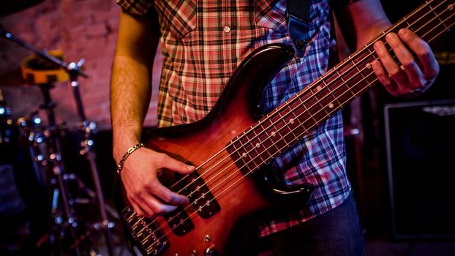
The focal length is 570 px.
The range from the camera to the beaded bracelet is 0.984 m.
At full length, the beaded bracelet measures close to 0.063 m.
